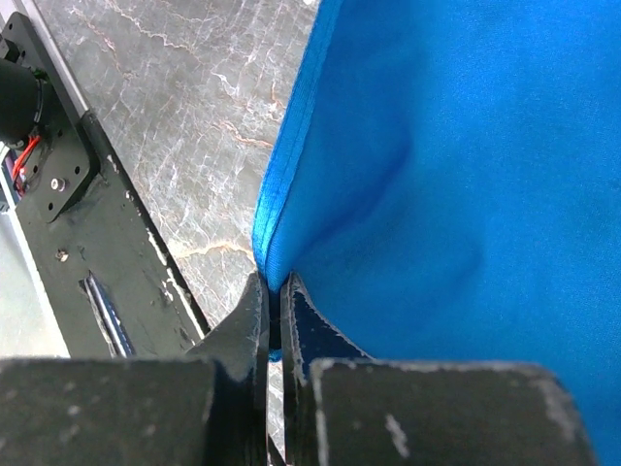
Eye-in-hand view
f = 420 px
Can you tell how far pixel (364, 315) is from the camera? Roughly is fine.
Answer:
Close to 16 cm.
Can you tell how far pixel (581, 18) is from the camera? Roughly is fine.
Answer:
Close to 16 cm.
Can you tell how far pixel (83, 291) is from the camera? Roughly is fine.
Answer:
Close to 28 cm.
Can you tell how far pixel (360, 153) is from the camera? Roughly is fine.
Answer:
Close to 15 cm.
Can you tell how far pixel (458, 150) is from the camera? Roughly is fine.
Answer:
Close to 16 cm.
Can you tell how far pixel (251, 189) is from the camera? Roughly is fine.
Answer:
Close to 23 cm.
